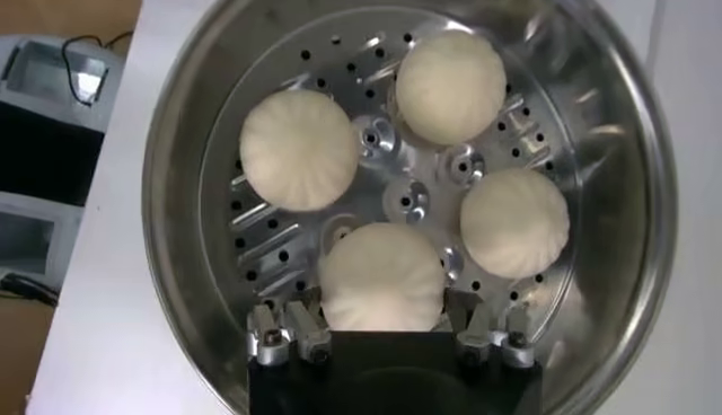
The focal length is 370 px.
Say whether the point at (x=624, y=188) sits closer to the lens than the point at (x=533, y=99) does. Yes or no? Yes
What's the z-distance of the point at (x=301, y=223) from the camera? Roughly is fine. 25 cm
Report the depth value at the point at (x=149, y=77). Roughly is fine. 38 cm
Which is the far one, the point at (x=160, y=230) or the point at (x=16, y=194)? The point at (x=16, y=194)
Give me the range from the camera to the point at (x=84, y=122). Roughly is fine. 80 cm
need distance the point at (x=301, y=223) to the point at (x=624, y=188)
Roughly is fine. 21 cm
